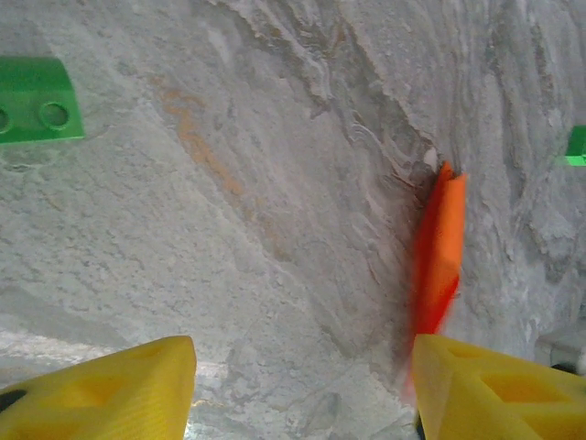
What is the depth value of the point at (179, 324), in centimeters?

Roughly 18.7 cm

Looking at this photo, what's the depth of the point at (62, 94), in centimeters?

Roughly 12.7 cm

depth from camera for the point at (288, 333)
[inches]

Roughly 9.2 in

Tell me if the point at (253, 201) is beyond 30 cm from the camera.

No

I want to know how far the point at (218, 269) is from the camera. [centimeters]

Roughly 19.6 cm

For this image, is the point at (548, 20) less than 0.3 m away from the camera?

No

